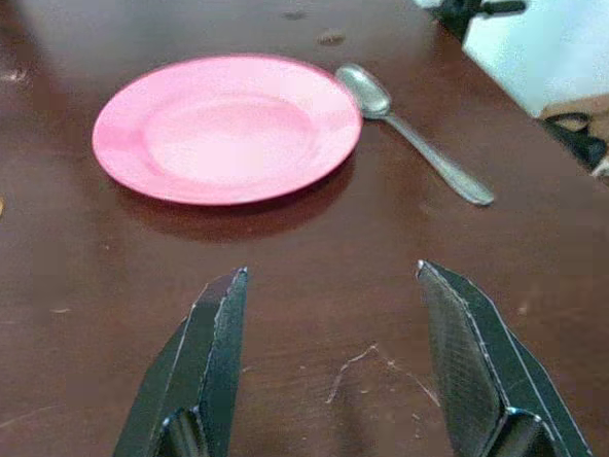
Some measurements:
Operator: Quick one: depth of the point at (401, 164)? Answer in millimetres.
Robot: 306
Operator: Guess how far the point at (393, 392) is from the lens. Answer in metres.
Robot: 0.191
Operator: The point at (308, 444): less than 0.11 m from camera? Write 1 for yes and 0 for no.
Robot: 0
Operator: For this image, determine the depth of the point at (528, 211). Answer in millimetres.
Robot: 271
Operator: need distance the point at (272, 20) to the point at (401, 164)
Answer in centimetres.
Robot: 31.4
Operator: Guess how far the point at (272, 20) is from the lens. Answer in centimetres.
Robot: 51.1
